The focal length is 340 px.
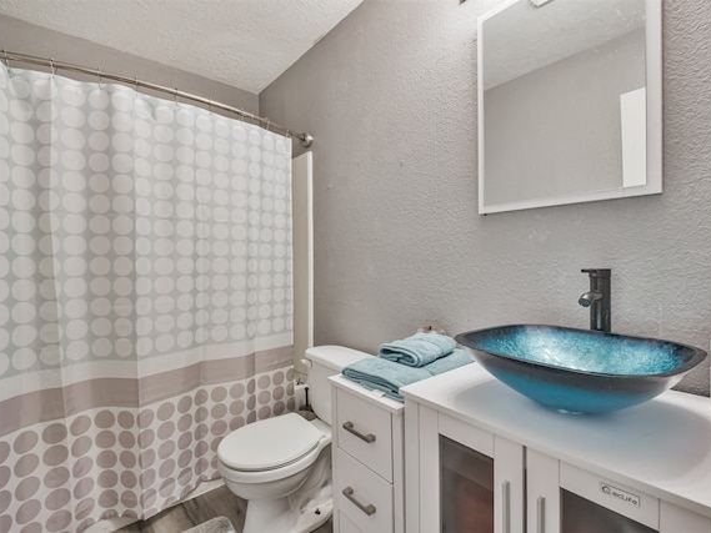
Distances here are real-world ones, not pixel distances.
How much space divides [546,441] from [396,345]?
542mm

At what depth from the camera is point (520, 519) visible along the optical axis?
2.16ft

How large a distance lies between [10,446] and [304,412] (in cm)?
120

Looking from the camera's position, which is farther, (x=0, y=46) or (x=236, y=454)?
(x=0, y=46)

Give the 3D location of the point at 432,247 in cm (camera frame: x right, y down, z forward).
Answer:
(32, -8, 139)

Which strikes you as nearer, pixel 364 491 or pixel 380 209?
pixel 364 491

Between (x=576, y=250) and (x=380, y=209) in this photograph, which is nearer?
(x=576, y=250)

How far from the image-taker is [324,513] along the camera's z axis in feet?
4.94

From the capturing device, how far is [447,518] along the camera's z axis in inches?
32.4

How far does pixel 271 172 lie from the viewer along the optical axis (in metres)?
1.86

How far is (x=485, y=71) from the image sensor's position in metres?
1.19

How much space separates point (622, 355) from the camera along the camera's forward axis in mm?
868

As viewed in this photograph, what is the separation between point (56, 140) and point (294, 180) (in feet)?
3.82

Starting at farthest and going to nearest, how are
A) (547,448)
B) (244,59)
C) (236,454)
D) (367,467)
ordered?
1. (244,59)
2. (236,454)
3. (367,467)
4. (547,448)

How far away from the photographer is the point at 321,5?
5.47 ft

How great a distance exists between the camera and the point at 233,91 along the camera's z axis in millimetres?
2392

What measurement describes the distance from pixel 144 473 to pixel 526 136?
6.61 feet

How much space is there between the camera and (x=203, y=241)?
1.61 meters

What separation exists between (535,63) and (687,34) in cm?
36

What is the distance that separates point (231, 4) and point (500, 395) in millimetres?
2042

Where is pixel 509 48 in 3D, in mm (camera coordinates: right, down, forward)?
(516, -737, 1145)

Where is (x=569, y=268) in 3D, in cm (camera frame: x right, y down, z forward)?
(65, 1, 103)

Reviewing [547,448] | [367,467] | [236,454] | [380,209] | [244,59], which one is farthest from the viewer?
[244,59]
